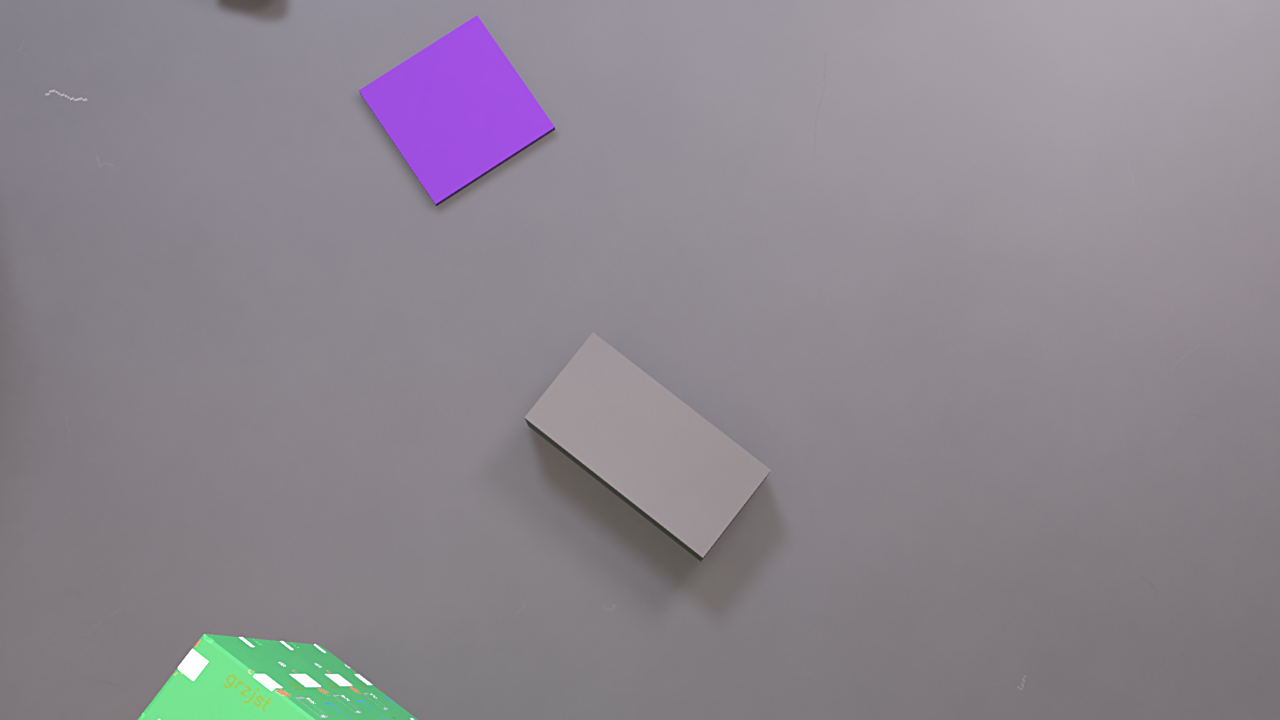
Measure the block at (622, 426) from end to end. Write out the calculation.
Real size ≈ 7.2 cm
Edges: (558, 376), (735, 515)
Size in the image = √((735 − 558)² + (515 − 376)²) = 225 px
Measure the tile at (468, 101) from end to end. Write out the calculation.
Real size ≈ 4.8 cm
Edges: (398, 149), (515, 70)
Size in the image = √((515 − 398)² + (149 − 70)²) = 141 px
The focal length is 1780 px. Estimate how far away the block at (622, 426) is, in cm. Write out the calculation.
Depth = focal length × real size ÷ size in the image = 1780 × 7.2 ÷ 225 = 57.0 cm
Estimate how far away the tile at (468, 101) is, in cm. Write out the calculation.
Depth = focal length × real size ÷ size in the image = 1780 × 4.8 ÷ 141 = 60.6 cm
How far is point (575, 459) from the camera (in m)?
0.57
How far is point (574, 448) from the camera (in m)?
0.56
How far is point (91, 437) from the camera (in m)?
0.59
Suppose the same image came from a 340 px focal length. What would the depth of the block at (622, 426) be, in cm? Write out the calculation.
Depth = focal length × real size ÷ size in the image = 340 × 7.2 ÷ 225 = 10.9 cm
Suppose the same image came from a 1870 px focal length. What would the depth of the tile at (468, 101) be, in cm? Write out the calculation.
Depth = focal length × real size ÷ size in the image = 1870 × 4.8 ÷ 141 = 63.7 cm
